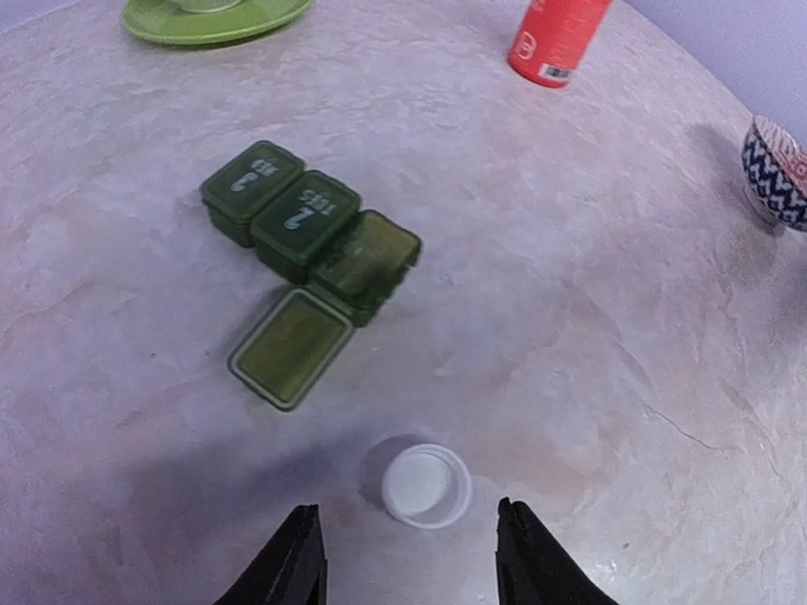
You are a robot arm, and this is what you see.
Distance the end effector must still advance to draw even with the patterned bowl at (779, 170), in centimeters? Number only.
19.5

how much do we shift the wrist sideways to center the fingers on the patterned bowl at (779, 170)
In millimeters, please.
right: 280

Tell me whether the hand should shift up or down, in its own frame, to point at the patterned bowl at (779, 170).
up

